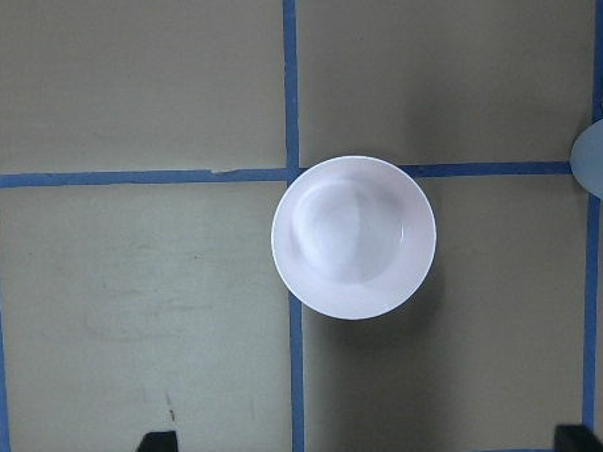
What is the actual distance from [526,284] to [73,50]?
39.9 centimetres

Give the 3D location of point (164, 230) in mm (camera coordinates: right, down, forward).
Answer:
(-108, 4, 486)

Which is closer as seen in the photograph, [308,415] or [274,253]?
[274,253]

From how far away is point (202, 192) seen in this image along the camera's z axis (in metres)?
0.482

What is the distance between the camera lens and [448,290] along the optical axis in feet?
1.604

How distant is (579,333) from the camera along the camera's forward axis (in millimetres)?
492

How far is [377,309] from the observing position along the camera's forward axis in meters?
0.454

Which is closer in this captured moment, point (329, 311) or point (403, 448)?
point (329, 311)

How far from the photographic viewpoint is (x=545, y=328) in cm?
49.2

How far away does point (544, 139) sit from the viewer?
0.474 metres

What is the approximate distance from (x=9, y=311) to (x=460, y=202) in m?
0.369

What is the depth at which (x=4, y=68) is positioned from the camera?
472 millimetres

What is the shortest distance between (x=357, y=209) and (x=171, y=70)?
179 mm

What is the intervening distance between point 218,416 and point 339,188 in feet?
0.692

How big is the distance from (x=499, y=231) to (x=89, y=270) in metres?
0.327

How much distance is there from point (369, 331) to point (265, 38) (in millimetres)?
244

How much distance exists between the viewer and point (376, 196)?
47.4 cm

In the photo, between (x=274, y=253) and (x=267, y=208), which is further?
(x=267, y=208)

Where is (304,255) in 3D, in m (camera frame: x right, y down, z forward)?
(0.003, 0.024, 0.486)

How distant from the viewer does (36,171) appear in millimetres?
481

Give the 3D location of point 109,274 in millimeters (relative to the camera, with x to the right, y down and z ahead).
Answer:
(-153, 38, 490)
